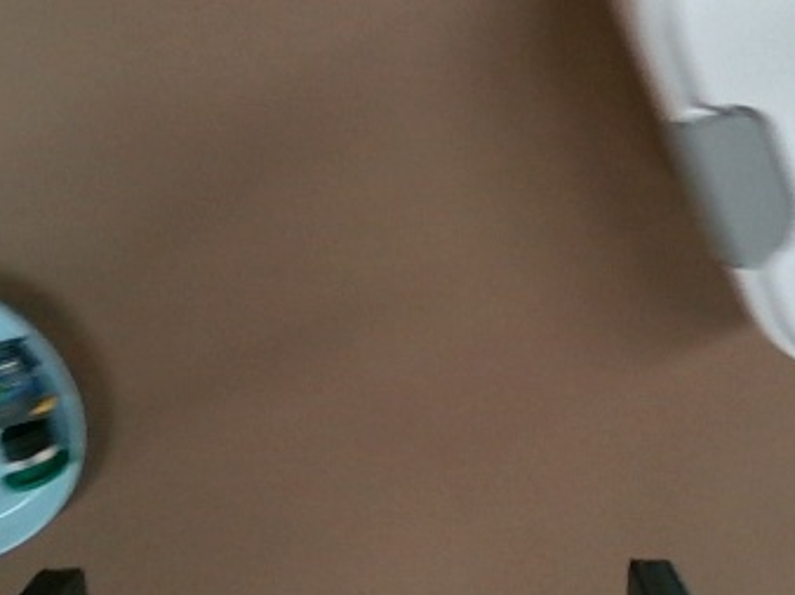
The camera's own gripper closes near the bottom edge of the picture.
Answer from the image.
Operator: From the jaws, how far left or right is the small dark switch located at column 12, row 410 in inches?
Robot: 8.2 to the left
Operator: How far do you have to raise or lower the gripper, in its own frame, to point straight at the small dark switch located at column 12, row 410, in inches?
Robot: 2.3 down
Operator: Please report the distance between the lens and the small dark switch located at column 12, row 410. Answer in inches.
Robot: 19.0
